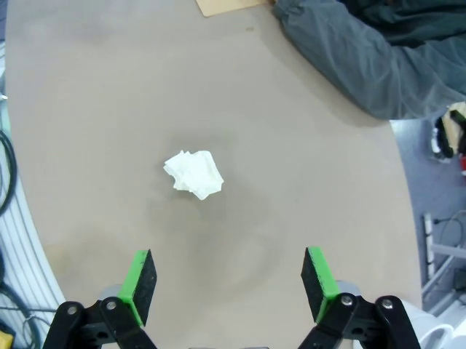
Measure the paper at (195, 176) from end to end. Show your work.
Physical size ≈ 6.5 cm
Edge pixels: (181, 150), (206, 197)
Size in pixels = √((206 − 181)² + (197 − 150)²) = 53 px
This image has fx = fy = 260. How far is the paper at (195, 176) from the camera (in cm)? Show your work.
Depth = focal length × physical size ÷ size in pixels = 260 × 6.5 ÷ 53 = 31.9 cm
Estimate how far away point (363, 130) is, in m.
0.384
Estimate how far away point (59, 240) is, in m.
0.319
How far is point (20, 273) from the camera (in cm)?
43.1
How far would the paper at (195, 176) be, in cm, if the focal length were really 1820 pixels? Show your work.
Depth = focal length × physical size ÷ size in pixels = 1820 × 6.5 ÷ 53 = 223.2 cm
